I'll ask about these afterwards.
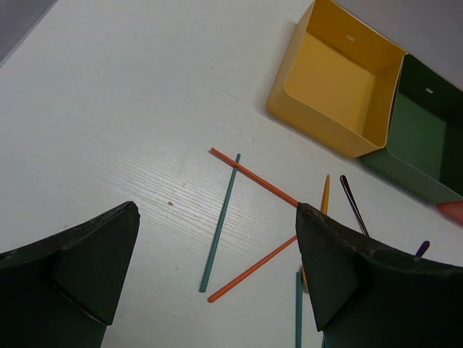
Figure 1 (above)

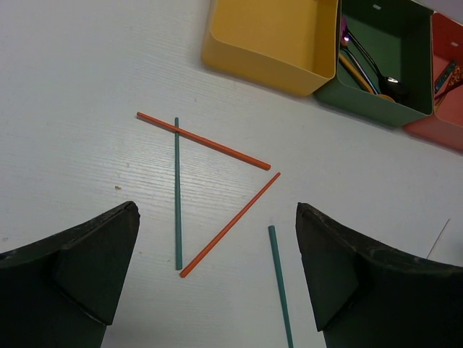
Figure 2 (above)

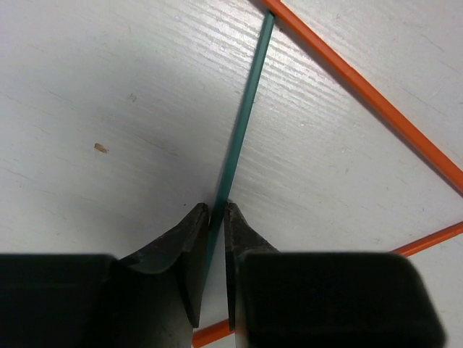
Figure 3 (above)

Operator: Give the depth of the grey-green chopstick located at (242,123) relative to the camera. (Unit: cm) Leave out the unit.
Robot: 13.7
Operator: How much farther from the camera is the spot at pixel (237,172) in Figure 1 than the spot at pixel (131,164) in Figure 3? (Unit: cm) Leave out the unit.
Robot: 25.5
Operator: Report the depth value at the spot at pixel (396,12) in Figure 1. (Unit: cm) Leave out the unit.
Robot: 52.9
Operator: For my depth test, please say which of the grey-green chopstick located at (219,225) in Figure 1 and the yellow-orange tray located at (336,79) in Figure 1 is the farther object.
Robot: yellow-orange tray
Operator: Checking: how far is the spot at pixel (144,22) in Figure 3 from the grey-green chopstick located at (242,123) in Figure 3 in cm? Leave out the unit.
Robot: 6.2
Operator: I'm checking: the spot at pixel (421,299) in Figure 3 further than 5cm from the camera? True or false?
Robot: False.
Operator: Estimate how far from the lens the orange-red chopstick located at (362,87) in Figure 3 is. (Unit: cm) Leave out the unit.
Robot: 13.2
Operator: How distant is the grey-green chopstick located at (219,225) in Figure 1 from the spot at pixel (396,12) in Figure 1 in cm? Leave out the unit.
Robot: 52.2
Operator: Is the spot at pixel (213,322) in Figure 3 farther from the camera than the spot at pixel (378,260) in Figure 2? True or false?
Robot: True.
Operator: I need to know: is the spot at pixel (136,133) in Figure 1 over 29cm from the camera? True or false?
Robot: True.
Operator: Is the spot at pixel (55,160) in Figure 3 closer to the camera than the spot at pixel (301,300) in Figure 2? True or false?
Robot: True.
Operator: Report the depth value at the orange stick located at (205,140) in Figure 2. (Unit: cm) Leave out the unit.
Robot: 37.2
